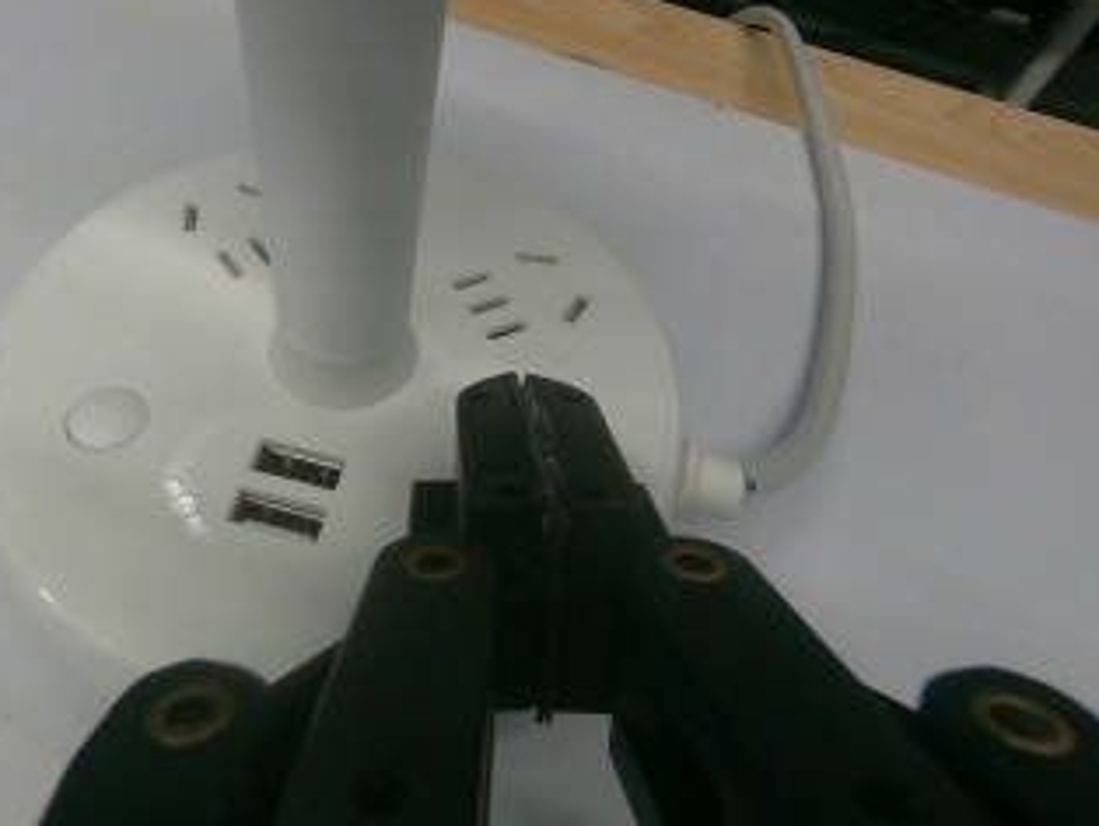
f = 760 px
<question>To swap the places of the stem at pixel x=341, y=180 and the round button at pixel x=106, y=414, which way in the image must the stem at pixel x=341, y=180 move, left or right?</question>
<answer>left</answer>
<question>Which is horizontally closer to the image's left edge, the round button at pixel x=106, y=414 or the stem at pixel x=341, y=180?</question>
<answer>the round button</answer>
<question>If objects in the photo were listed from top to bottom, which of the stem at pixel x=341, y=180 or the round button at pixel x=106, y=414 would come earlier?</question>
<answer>the stem</answer>
